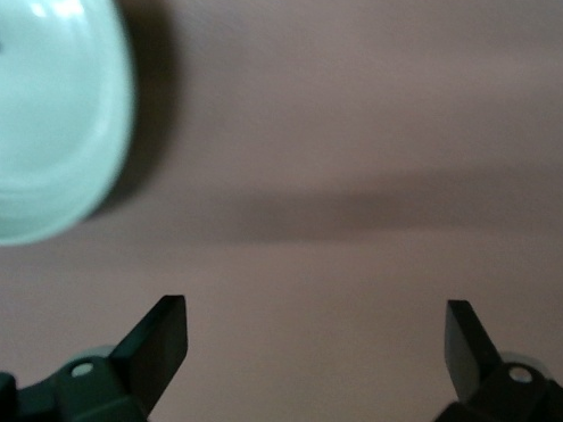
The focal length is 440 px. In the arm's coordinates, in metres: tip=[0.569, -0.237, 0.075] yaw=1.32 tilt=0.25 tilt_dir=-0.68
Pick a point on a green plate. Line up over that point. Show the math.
Green plate: pixel (54, 80)
Where the gripper would land: (340, 222)
Offset right in the image ≈ -0.146 m
Offset up in the image ≈ 0.079 m
Image right, in the arm's axes = (cos(yaw), sin(yaw)) = (cos(1.32), sin(1.32)) = (0.248, 0.969)
Image up, in the arm's axes = (-sin(yaw), cos(yaw)) = (-0.969, 0.248)
Move = offset right · image right + offset up · image up = -0.146 · (0.248, 0.969) + 0.079 · (-0.969, 0.248) = (-0.113, -0.122) m
Target = tip + move = (0.569, -0.237) + (-0.113, -0.122) = (0.456, -0.359) m
Length of the move = √((-0.113)² + (-0.122)²) = 0.166 m
Already lined up (within 0.02 m)? 0.166 ≥ 0.02, so no
